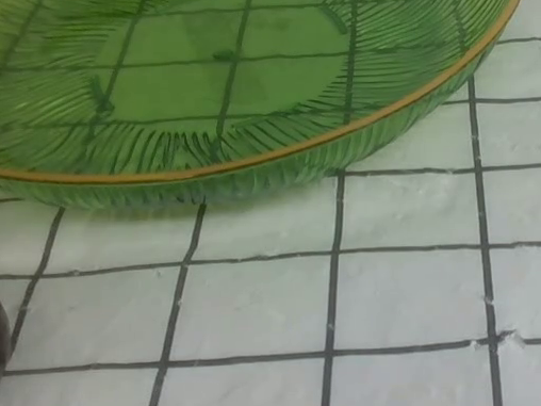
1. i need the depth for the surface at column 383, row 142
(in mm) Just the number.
319
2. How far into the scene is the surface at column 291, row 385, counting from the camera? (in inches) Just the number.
10.8
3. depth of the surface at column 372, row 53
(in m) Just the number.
0.393
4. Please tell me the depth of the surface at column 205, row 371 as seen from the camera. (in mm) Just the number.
284
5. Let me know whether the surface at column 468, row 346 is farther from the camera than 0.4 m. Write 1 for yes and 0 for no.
0
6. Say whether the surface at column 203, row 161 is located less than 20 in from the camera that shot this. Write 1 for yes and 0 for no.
1
